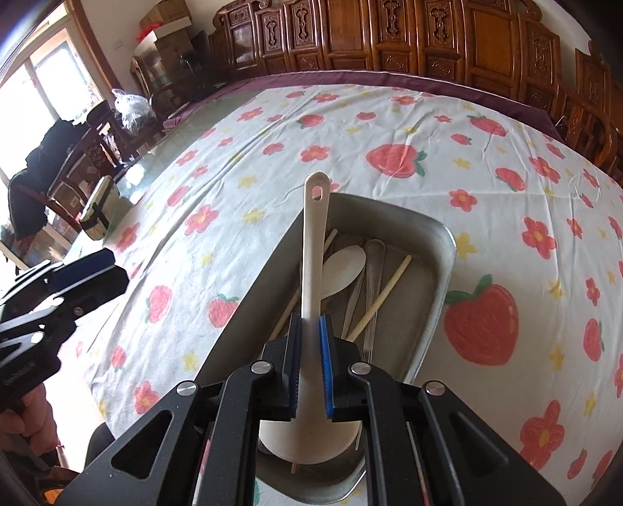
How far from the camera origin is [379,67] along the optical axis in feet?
2.718

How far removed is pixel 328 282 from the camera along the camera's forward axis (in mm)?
192

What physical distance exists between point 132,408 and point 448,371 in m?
0.320

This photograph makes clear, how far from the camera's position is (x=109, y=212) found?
0.403 metres

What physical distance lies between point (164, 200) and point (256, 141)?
0.197 m

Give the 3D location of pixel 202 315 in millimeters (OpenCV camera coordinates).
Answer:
(-110, 54, 223)

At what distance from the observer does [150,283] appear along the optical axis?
10.44 inches

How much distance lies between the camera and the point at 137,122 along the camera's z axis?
1.110 metres

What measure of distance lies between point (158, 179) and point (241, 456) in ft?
1.775

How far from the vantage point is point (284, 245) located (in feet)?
0.594

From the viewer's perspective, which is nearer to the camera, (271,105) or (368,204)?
(368,204)

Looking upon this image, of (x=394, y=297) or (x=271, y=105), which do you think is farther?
(x=271, y=105)

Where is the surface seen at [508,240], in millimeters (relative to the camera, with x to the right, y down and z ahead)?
(210, -23, 188)

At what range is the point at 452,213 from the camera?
220 millimetres

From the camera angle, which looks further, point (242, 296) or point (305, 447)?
point (242, 296)

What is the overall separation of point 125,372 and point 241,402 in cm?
26.5

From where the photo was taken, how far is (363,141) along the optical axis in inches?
12.47

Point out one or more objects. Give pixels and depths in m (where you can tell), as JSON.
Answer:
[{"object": "cream spoon", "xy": [343, 268], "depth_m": 0.198}, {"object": "chopstick", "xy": [384, 295], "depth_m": 0.187}, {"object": "metal tray", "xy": [440, 280]}, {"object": "large white ladle", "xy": [315, 233], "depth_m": 0.135}]
